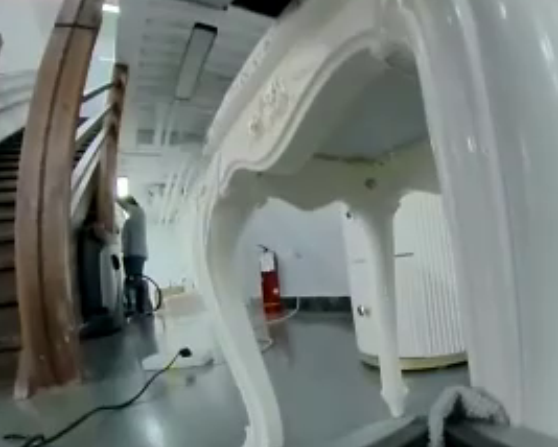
Q1. Can you tell me which is farther away, the surface at (249, 19) or the surface at (218, 232)? Tell me briefly.
A1. The surface at (249, 19) is farther.

Q2. What's the depth to the surface at (316, 280)? Tell me briefly.
A2. Looks like 2.1 meters.

Q3. what's the real distance the surface at (435, 268) to the surface at (266, 216)
Tell me briefly.
A3. Around 2.4 meters.

